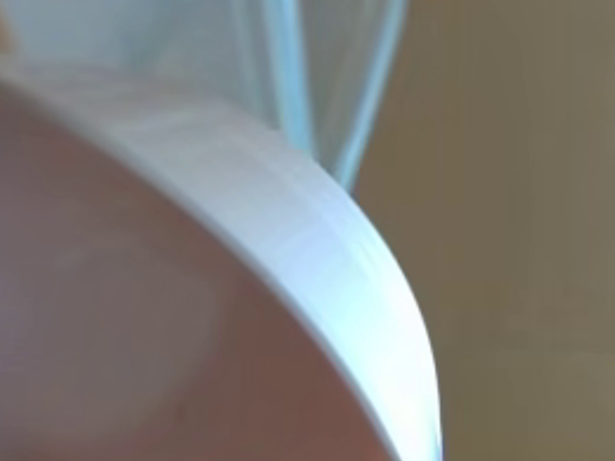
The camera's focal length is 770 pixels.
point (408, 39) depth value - 59 centimetres.
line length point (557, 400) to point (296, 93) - 76 centimetres.
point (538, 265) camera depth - 73 centimetres.
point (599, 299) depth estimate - 74 centimetres.
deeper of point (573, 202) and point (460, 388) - Point (460, 388).
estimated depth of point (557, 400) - 89 centimetres.
